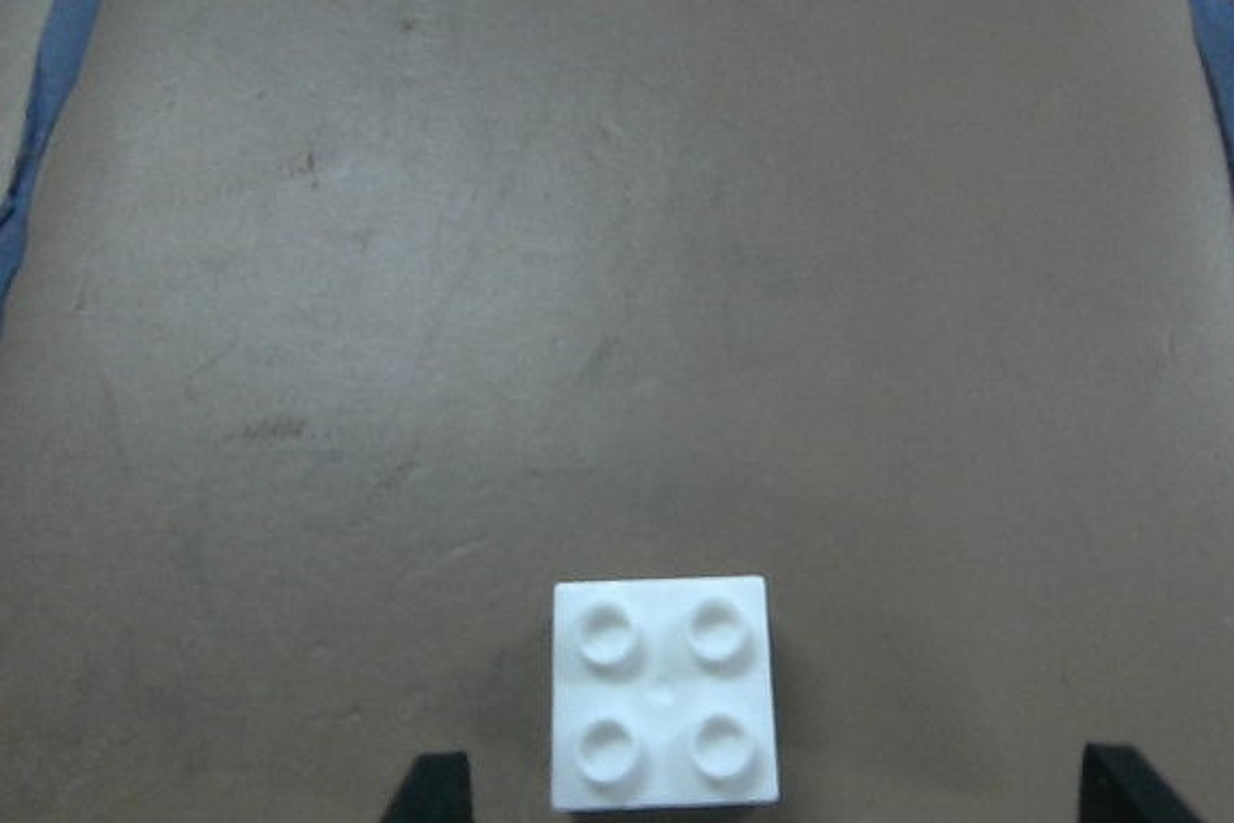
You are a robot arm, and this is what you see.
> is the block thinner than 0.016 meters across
no
